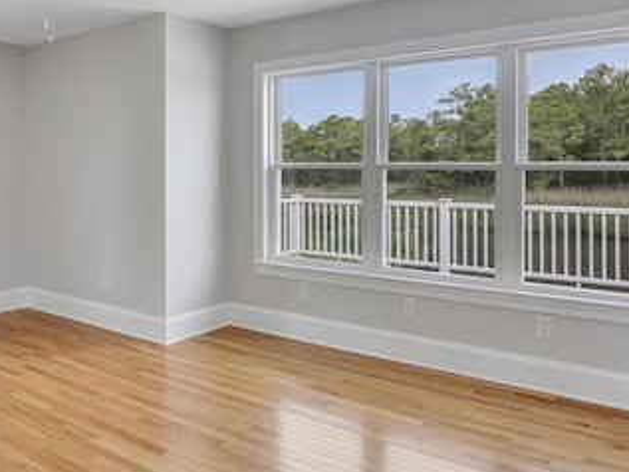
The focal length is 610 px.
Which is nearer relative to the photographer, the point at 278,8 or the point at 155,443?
the point at 155,443

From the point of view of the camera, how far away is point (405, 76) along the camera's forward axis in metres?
4.41

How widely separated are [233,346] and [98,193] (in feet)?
5.75

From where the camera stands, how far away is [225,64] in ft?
16.8

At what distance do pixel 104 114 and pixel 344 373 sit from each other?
9.38 ft

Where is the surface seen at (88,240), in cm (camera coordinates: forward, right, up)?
(518, -201, -5)

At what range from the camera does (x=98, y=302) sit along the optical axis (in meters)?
5.18

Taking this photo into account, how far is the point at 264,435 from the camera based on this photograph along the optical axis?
3.24 meters

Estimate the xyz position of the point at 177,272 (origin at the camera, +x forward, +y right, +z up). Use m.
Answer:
(4.81, -1.11, -0.29)

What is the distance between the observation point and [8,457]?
9.32ft

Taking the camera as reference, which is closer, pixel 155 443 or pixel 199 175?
pixel 155 443

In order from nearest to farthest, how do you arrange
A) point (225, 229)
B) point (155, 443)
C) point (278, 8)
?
point (155, 443), point (278, 8), point (225, 229)

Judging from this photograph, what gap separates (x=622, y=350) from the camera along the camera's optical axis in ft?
12.4

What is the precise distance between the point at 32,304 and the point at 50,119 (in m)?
1.81

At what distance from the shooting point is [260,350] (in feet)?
15.3

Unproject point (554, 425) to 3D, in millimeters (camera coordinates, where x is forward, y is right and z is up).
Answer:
(3534, 1230, -973)

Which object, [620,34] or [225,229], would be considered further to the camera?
[225,229]

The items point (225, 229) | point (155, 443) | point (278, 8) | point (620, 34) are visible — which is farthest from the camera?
point (225, 229)

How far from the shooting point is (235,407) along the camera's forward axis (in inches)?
141

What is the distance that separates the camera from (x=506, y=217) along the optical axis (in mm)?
4099

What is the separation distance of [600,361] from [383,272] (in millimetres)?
1406

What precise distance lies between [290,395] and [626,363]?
1897 millimetres

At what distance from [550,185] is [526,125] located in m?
0.40
